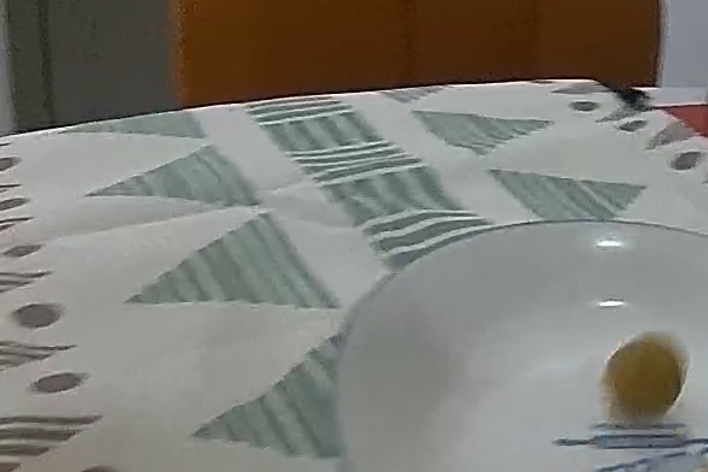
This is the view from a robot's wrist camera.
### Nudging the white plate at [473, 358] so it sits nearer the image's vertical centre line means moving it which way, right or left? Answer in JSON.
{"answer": "left"}

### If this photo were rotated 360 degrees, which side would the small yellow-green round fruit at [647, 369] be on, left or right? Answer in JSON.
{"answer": "right"}

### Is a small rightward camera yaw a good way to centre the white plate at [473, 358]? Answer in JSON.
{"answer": "yes"}

